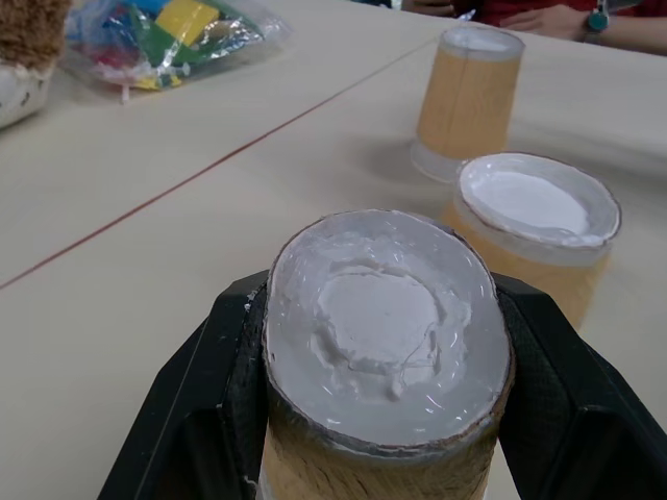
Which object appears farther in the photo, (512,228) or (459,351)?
(512,228)

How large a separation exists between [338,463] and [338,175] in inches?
9.59

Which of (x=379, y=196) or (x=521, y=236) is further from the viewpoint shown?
(x=379, y=196)

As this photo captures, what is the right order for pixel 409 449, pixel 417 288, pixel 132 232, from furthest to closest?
1. pixel 132 232
2. pixel 417 288
3. pixel 409 449

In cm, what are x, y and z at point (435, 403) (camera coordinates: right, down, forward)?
(1.6, 2.4, 6.6)

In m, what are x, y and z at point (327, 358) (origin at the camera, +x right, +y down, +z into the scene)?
(-0.001, 0.019, 0.071)

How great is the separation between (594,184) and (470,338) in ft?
0.335

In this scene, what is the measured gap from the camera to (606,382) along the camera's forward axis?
2.38 inches

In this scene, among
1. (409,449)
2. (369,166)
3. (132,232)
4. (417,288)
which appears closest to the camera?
(409,449)

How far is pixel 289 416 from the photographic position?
0.067 m

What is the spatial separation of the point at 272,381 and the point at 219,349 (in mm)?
11

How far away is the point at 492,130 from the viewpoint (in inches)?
10.56

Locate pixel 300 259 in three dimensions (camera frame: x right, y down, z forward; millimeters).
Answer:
(-7, 2, 85)

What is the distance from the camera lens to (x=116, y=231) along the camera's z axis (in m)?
0.241

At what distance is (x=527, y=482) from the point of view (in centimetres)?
6.8

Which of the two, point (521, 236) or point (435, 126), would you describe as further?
point (435, 126)

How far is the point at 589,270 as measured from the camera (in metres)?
0.133

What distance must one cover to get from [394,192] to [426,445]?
0.232m

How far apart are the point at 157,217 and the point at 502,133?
23.2cm

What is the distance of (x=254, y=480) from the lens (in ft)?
0.223

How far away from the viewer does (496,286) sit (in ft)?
0.271

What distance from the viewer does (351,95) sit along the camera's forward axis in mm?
395

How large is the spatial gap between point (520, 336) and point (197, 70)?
0.430 metres
